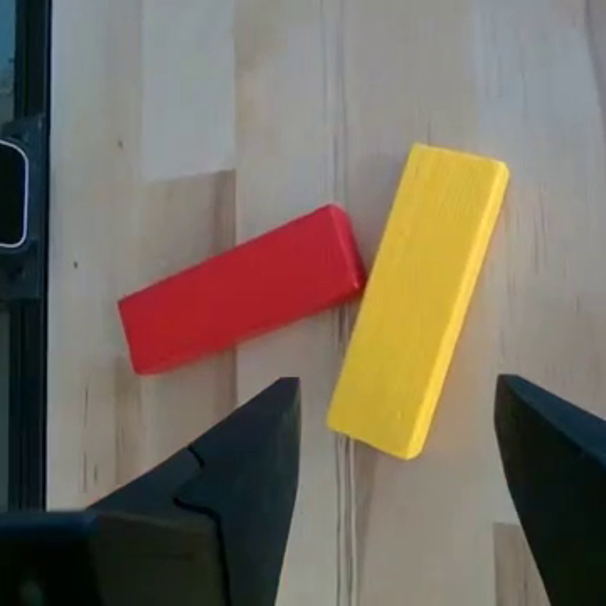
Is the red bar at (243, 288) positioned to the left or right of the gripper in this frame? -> Should be left.
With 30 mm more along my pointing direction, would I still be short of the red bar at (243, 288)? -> Yes.
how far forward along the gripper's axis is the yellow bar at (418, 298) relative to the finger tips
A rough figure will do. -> Looks like 6 cm.
